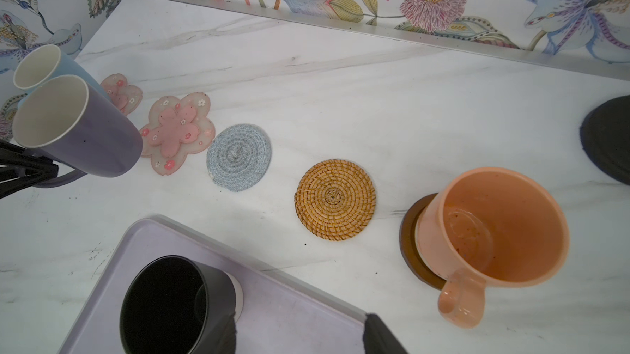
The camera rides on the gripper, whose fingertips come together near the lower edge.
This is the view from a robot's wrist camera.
What's the lateral misalignment of the brown wooden coaster located at x=407, y=233 relative to the jaws?
A: 5.1 inches to the right B: 5.1 inches to the left
A
Is the peach mug located at x=491, y=229 positioned less than 4 inches from the arm's fingertips?
A: Yes B: No
B
What's the approach distance from the fingertips to the brown wooden coaster located at x=407, y=233?
A: 15.8 inches B: 10.5 inches C: 4.6 inches D: 7.0 inches
D
